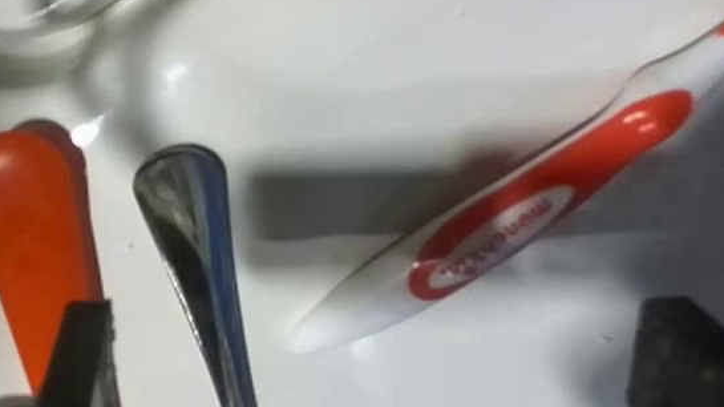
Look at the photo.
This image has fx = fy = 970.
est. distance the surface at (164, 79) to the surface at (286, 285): 6cm
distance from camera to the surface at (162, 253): 22cm
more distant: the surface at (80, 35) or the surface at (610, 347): the surface at (610, 347)
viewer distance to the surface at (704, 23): 21cm
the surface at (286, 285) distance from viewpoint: 23cm
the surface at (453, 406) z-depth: 25cm
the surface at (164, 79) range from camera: 20cm
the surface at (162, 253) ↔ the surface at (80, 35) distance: 5cm
